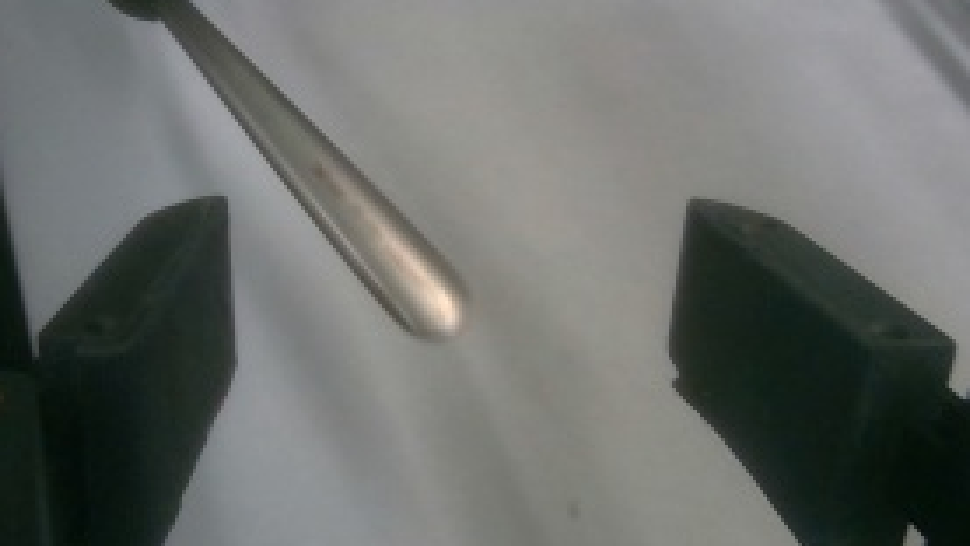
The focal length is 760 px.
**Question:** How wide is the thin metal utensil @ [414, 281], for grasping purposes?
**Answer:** I'd say 1.1 cm.

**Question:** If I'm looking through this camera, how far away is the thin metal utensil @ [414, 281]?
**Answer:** 12.8 cm from the camera.

